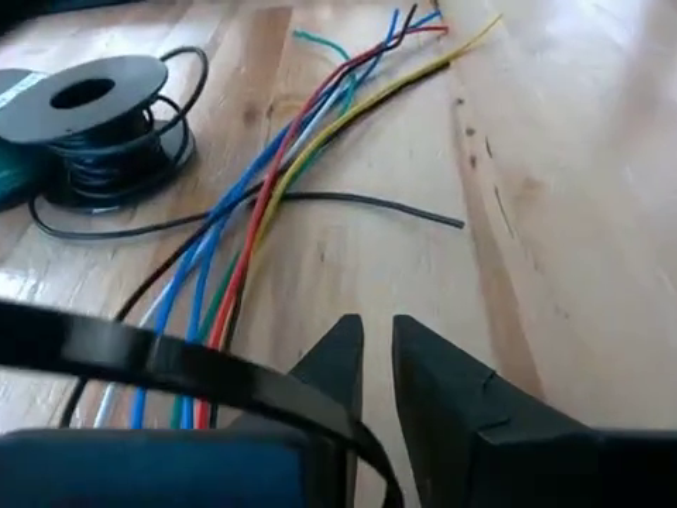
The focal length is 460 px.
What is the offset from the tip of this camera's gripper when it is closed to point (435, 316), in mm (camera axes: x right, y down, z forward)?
(18, -2, 20)

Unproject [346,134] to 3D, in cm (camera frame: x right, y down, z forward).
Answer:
(0.3, -5.3, 20.2)

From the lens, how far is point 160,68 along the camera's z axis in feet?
0.607

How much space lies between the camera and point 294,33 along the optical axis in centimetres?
30.0

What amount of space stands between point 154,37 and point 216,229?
23.6cm

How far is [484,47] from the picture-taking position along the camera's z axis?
0.816 feet

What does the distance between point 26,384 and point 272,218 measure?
0.092m

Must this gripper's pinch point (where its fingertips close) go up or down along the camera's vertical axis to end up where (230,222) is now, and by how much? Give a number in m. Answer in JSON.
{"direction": "up", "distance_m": 0.032}

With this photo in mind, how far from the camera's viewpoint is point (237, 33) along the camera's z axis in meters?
0.312

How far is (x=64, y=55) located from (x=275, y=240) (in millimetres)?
277

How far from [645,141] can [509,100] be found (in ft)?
0.189

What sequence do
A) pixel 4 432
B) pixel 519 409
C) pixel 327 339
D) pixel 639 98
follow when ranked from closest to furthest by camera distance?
pixel 519 409, pixel 327 339, pixel 4 432, pixel 639 98

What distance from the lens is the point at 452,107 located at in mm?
208

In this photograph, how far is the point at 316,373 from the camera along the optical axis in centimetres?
7.3

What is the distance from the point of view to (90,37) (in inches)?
13.60

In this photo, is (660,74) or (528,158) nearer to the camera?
(528,158)

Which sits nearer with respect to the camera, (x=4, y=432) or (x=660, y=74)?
(x=4, y=432)

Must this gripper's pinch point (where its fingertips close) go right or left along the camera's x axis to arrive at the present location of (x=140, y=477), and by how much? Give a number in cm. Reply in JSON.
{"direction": "left", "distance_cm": 2.5}

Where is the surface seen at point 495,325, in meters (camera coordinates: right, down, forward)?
(0.043, 0.020, 0.125)

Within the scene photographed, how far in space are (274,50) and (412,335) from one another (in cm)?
24.4

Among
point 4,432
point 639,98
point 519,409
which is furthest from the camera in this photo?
point 639,98

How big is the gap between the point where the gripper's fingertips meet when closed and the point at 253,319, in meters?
0.044

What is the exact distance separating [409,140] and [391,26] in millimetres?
133

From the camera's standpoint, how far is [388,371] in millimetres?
119

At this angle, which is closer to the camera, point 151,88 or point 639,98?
point 151,88

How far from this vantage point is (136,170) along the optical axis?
0.183 meters

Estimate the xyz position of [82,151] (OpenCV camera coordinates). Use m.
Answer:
(-0.093, -0.037, 0.164)
